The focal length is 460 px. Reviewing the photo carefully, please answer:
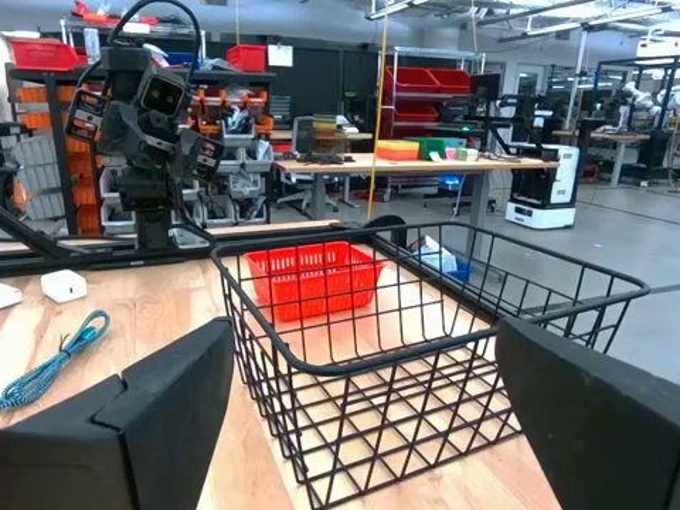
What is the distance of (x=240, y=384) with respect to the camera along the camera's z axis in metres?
0.415

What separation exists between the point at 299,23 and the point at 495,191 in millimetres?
2590

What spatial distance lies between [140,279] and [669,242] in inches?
157.81

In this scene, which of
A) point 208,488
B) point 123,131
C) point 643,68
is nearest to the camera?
point 208,488

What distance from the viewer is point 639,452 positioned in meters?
0.067

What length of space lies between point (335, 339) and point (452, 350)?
0.410 ft

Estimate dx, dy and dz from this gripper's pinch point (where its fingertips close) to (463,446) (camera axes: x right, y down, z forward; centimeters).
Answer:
(8.8, 12.6, 24.0)

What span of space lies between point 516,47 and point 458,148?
10.244ft

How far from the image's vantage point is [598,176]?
18.749ft

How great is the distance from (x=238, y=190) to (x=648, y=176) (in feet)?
16.520

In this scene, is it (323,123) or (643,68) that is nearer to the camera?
(323,123)

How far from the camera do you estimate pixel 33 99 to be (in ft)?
7.618

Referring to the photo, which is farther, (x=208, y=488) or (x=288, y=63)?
(x=288, y=63)

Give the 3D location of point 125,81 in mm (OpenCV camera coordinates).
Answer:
(-274, -221, 574)

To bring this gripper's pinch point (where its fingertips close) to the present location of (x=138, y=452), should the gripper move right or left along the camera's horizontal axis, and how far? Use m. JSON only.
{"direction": "left", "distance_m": 0.033}

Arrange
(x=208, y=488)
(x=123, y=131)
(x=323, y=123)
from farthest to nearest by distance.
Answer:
(x=323, y=123), (x=123, y=131), (x=208, y=488)

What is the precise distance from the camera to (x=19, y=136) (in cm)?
264.7

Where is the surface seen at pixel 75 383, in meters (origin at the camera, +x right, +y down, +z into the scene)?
(-0.240, 0.116, 0.403)

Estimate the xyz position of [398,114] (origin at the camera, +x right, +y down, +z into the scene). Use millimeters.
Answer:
(550, -1331, 4381)

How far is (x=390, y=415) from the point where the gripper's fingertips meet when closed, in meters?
0.298

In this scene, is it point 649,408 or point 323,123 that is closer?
point 649,408

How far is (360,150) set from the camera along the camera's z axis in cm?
338.8

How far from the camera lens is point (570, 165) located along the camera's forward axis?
12.418ft

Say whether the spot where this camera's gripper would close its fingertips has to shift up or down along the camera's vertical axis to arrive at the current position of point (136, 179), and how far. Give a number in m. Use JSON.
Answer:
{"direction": "up", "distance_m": 0.130}

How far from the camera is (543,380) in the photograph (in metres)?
0.089

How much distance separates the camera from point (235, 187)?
2270 mm

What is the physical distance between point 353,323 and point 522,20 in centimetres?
570.4
